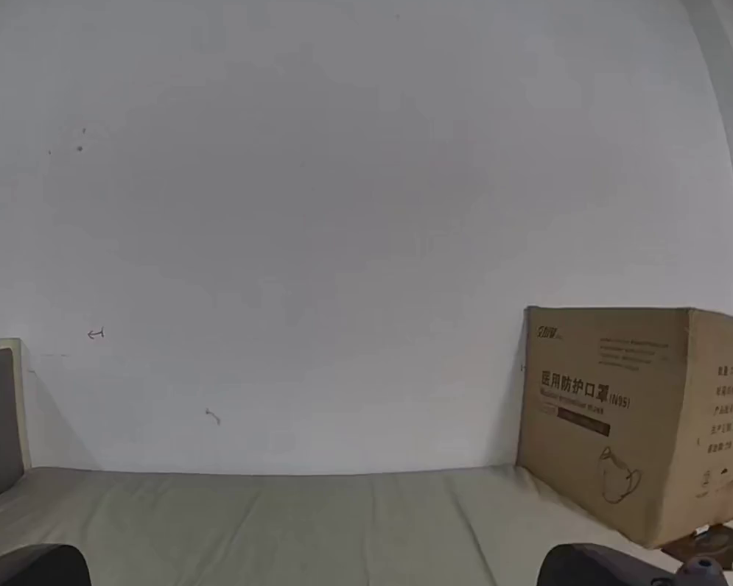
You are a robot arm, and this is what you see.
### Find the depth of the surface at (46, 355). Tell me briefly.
I'd estimate 0.94 m.

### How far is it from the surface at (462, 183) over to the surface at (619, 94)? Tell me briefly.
I'd say 0.89 m.

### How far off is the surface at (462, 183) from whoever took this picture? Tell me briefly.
Somewhere near 1.24 m.

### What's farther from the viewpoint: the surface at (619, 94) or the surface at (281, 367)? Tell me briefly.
I'd go with the surface at (619, 94).

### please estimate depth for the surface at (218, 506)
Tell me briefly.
0.82 m from the camera.

